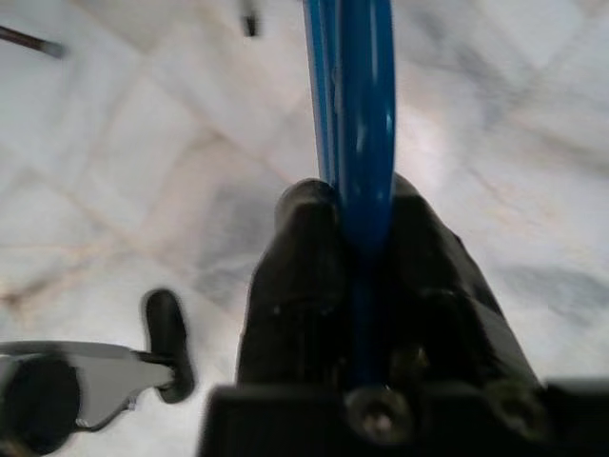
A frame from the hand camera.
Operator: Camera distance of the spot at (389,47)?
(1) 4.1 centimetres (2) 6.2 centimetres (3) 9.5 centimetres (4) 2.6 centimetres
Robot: 2
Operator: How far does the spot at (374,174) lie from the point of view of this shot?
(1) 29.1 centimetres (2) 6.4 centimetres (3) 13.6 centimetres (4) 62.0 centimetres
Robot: 2
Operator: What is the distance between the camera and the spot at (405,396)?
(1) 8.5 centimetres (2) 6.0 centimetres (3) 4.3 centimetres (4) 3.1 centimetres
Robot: 2
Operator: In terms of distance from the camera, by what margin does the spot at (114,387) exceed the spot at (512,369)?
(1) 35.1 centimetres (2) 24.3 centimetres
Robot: 1
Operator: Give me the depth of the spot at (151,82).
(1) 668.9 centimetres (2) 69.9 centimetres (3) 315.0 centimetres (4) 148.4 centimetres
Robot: 2
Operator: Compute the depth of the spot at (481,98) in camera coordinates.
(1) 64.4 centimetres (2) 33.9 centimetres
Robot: 1
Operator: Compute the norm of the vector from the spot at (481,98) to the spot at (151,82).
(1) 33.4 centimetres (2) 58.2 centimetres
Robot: 2
